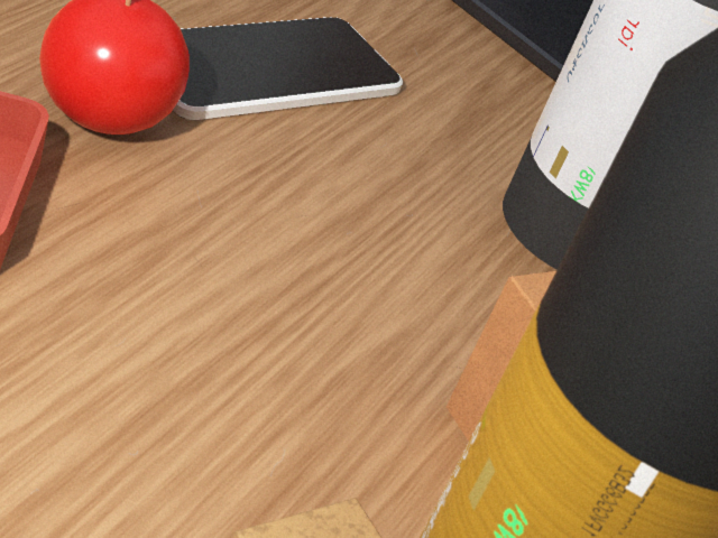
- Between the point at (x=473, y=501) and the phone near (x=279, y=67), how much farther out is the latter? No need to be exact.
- 0.33 m
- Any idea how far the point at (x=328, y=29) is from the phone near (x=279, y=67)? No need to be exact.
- 0.06 m
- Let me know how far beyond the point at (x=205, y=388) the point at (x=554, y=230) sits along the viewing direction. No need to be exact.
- 0.12 m
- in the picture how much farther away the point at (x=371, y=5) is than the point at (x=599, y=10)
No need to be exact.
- 0.21 m
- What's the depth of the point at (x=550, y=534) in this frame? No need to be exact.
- 0.36 m
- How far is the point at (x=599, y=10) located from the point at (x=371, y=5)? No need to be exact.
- 0.23 m
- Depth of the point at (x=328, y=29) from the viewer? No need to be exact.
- 0.76 m
